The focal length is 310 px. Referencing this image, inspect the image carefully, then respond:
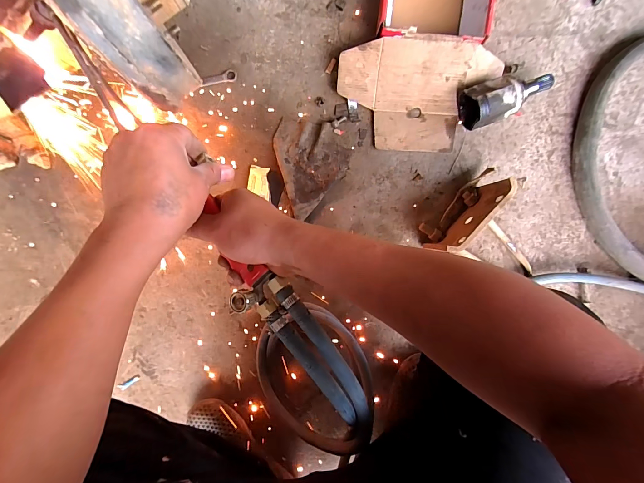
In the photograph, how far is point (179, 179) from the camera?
0.842 feet

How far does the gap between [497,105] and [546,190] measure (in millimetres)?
201

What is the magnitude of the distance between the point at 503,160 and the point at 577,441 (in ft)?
1.801

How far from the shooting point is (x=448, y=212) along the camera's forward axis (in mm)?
593

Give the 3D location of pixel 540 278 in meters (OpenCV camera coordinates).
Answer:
(0.428, 0.074, 0.606)

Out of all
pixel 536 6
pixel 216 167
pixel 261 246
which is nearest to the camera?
pixel 261 246

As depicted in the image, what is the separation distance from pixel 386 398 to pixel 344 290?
438mm

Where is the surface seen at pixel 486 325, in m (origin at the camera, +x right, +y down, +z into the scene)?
(0.105, 0.054, 0.198)

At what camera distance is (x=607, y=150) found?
23.38 inches

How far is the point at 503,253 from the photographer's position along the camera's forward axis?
0.600 metres

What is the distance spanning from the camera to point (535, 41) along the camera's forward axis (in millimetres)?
591

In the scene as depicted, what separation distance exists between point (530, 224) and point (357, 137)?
1.232 feet

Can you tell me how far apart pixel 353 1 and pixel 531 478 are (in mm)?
735

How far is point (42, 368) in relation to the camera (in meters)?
0.206

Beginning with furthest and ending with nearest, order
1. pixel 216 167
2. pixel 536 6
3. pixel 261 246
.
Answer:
1. pixel 536 6
2. pixel 216 167
3. pixel 261 246

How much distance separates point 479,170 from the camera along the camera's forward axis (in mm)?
602

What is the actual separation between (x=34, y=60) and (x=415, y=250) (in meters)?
0.548

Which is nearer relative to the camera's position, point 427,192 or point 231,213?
point 231,213

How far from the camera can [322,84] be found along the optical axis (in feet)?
1.959

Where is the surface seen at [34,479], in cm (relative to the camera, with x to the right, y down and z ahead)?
(-18.4, 15.2, 19.7)

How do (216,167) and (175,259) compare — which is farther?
(175,259)

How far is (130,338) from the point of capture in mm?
619

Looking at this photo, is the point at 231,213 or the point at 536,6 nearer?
the point at 231,213
